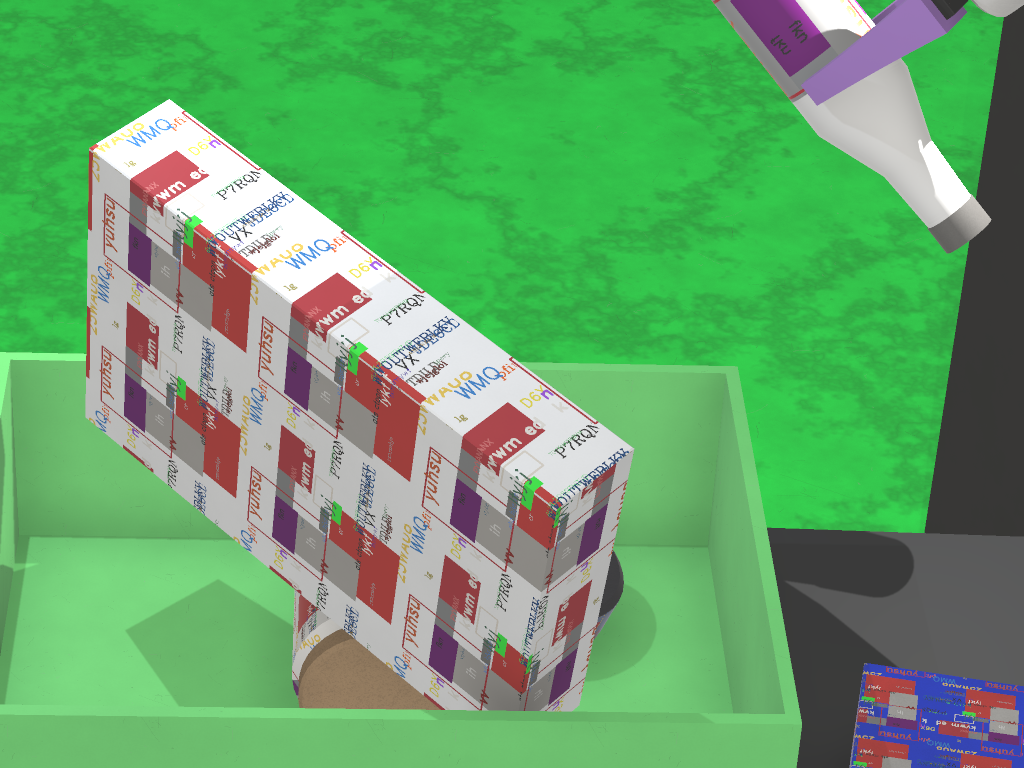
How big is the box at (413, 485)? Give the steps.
Actual size ≈ 31.0 cm
Edges: (88, 241), (596, 623)
Size in the image = √((596 - 88)² + (623 - 241)²) = 636 px
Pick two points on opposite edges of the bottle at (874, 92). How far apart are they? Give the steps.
Actual size ≈ 5.8 cm
Edges: (820, 136), (907, 67)
Size in the image = √((907 - 820)² + (136 - 67)²) = 111 px
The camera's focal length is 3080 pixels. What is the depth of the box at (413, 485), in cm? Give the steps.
Depth = focal length · actual size / size in the image = 3080 · 31.0 / 636 = 150.1 cm
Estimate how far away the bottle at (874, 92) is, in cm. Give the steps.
Depth = focal length · actual size / size in the image = 3080 · 5.8 / 111 = 160.9 cm
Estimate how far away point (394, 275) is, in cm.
141.8
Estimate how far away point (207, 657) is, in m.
1.633
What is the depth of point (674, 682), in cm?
163.5
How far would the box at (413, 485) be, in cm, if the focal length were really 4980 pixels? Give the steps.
Depth = focal length · actual size / size in the image = 4980 · 31.0 / 636 = 242.7 cm
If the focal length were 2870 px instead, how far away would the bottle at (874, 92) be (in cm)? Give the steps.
Depth = focal length · actual size / size in the image = 2870 · 5.8 / 111 = 150.0 cm
